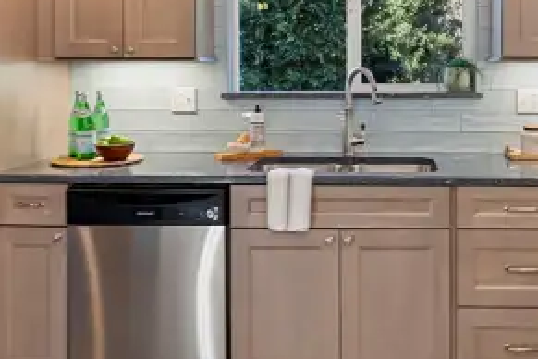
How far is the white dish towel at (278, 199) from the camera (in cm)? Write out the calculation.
Endpoints: (278, 168), (278, 231)
Physical size ≈ 22.9 cm
Apparent size = 231 − 168 = 63 px
Focal length ≈ 830 px
Depth = focal length × physical size / apparent size = 830 × 22.9 / 63 = 301.7 cm
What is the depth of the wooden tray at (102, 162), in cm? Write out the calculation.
Endpoints: (49, 163), (143, 160)
Physical size ≈ 37.4 cm
Apparent size = √((143 − 49)² + (163 − 160)²) = 94 px
Depth = focal length × physical size / apparent size = 830 × 37.4 / 94 = 330.2 cm
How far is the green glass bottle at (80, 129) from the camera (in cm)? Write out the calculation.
Endpoints: (82, 91), (82, 160)
Physical size ≈ 28.2 cm
Apparent size = 160 − 91 = 69 px
Depth = focal length × physical size / apparent size = 830 × 28.2 / 69 = 339.2 cm
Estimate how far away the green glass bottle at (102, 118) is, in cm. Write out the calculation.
Endpoints: (96, 91), (107, 137)
Physical size ≈ 20.8 cm
Apparent size = √((107 − 96)² + (137 − 91)²) = 47 px
Depth = focal length × physical size / apparent size = 830 × 20.8 / 47 = 367.3 cm
